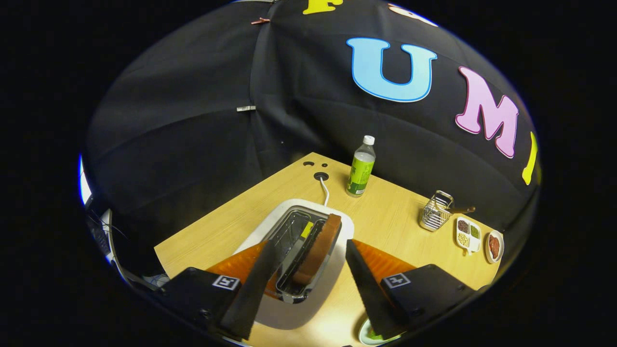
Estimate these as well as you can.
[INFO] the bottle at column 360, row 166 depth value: 437 millimeters.
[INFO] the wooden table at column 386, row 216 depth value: 422 millimeters.
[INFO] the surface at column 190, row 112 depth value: 437 millimeters.
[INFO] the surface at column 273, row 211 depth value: 225 millimeters.
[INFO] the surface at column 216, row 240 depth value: 305 millimeters.
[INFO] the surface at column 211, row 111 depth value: 521 millimeters.
